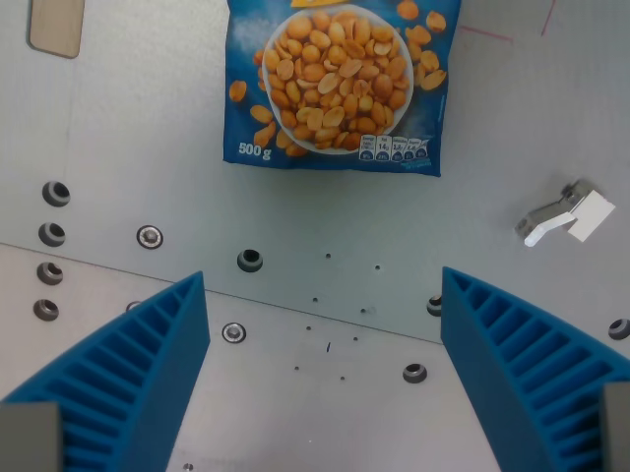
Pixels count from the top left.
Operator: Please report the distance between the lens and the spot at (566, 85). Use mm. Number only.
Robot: 306
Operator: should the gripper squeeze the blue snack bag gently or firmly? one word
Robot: Gently
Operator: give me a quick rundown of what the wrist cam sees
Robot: The camera looks down between two blue gripper fingers at a pale grey surface dotted with holes and a long thin seam. A blue bag with a picture of peanuts lies at the top, partly cut off by the frame. There's a small shiny metal piece with a white block on the right and part of a tan object in the top left corner.
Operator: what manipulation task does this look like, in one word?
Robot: Grasping
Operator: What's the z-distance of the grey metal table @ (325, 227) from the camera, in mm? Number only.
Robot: 338
